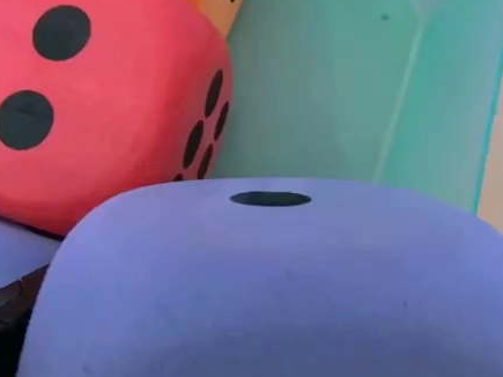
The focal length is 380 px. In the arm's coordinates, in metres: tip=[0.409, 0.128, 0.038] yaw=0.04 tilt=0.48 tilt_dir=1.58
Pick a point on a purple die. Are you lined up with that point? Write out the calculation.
Purple die: pixel (293, 278)
Going straight down, the gripper lands at: (261, 243)
Offset right in the image: about -0.001 m
Offset up in the image: about -0.003 m
Image right, in the arm's axes = (cos(yaw), sin(yaw)) = (cos(0.04), sin(0.04)) = (0.999, 0.040)
Image up, in the arm's axes = (-sin(yaw), cos(yaw)) = (-0.040, 0.999)
Move = offset right * image right + offset up * image up = -0.001 * (0.999, 0.040) + (-0.003) * (-0.040, 0.999) = (-0.001, -0.003) m
Target = tip + move = (0.409, 0.128) + (-0.001, -0.003) = (0.408, 0.125) m
Distance to move = sqrt((-0.001)^2 + (-0.003)^2) = 0.003 m
Lined up (within 0.02 m)? 0.003 < 0.02, so yes
